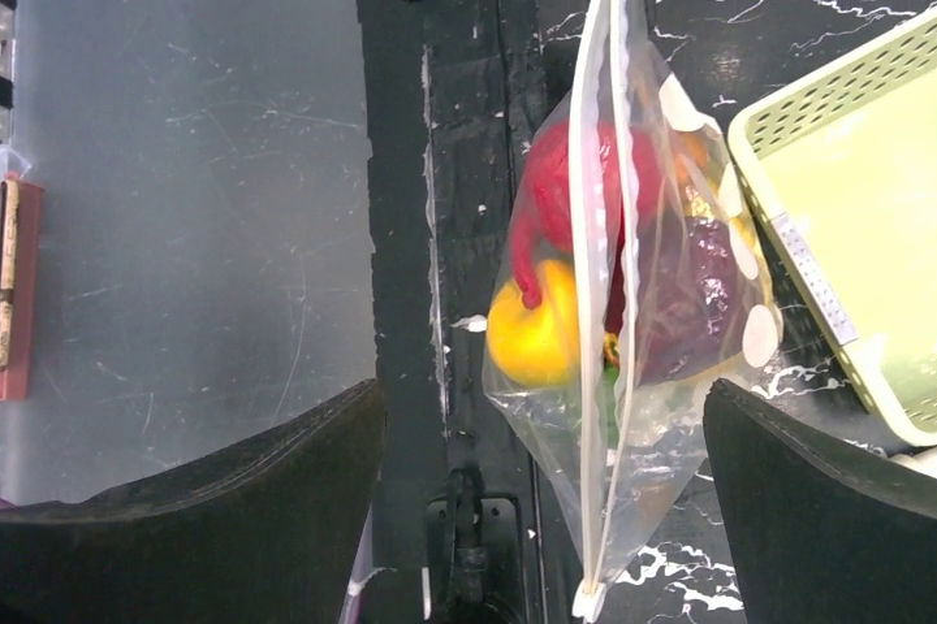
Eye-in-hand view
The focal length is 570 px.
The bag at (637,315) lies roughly 84 mm from the fingertips.
